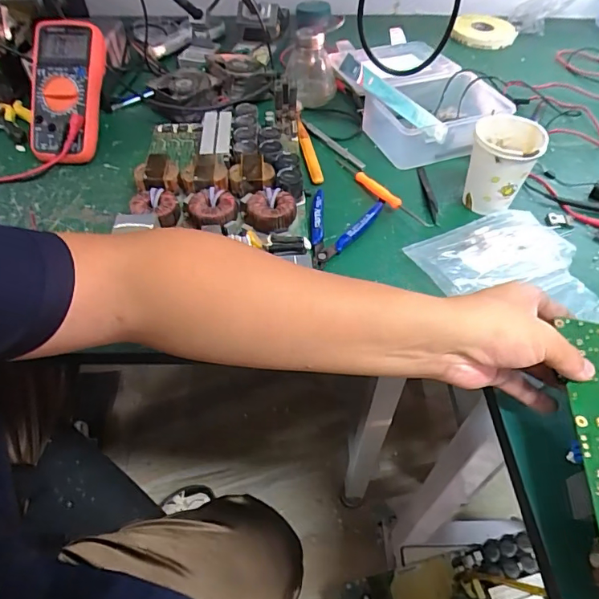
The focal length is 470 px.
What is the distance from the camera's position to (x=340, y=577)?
965 mm

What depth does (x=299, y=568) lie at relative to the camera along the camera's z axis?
58.4cm

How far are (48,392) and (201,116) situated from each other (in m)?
0.461

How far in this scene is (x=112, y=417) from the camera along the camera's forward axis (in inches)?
46.09

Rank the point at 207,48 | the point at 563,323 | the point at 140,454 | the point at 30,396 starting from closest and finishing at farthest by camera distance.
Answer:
the point at 563,323
the point at 30,396
the point at 207,48
the point at 140,454

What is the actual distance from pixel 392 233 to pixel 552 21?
0.711 metres

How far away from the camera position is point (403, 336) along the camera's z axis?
31.3 centimetres

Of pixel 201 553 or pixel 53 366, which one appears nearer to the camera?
pixel 201 553

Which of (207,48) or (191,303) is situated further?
(207,48)

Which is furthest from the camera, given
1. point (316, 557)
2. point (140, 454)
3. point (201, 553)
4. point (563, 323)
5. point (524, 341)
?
point (140, 454)

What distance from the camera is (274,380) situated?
127.4 centimetres

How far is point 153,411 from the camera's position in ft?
3.858

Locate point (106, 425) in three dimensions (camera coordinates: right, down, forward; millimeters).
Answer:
(-478, 313, 1152)

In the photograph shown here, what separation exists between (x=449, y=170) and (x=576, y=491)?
40.6 cm

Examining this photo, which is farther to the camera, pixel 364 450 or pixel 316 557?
pixel 316 557

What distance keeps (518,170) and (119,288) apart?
1.343 feet

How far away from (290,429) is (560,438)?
0.853 meters

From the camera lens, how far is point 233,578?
20.20 inches

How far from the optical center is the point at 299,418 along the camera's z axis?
3.887ft

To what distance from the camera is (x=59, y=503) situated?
0.641 metres

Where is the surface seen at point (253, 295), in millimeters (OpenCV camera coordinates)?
(-32, -3, 320)

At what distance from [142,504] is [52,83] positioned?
573mm

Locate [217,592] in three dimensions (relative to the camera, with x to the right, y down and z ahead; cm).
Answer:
(-8.9, 31.6, 50.3)
